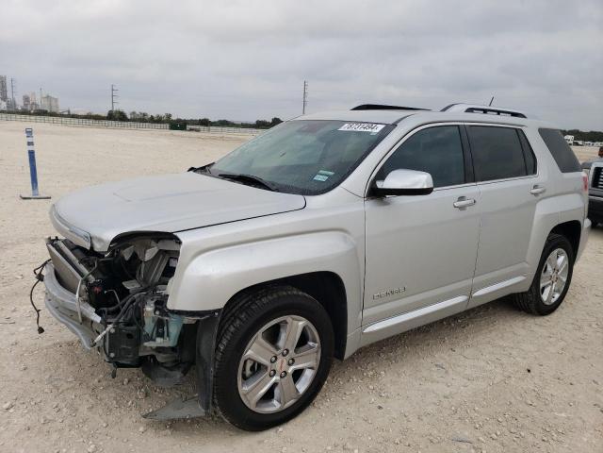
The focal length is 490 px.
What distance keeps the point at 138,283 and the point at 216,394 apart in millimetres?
756

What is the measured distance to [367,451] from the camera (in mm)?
2736

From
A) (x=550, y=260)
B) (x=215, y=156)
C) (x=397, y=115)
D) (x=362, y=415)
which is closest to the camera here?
(x=362, y=415)

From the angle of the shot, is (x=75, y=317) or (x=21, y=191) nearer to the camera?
(x=75, y=317)

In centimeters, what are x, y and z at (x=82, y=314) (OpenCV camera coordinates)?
(-120, 48, 272)

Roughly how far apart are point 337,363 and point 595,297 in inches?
132

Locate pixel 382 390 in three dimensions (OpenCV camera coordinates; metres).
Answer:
(0.55, 1.10, 3.34)

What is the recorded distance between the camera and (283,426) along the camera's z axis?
293 cm

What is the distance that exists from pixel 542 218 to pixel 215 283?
313cm

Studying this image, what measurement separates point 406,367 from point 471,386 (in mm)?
464

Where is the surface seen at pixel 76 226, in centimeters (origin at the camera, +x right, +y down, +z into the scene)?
(-125, 0, 275)

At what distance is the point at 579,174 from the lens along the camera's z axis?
483cm

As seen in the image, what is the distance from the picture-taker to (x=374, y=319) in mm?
3221

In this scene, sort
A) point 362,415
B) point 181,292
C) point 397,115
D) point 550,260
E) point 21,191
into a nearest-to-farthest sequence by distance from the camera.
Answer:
point 181,292
point 362,415
point 397,115
point 550,260
point 21,191

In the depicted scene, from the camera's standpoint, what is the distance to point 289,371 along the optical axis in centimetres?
286

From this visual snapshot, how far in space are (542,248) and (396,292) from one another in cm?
188

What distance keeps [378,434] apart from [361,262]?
1.00 metres

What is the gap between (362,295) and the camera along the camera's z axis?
3090 mm

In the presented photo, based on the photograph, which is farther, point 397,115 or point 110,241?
point 397,115

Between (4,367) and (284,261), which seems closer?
(284,261)

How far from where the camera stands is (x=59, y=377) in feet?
10.8

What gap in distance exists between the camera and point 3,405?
2.96 m

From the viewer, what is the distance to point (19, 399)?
3027mm
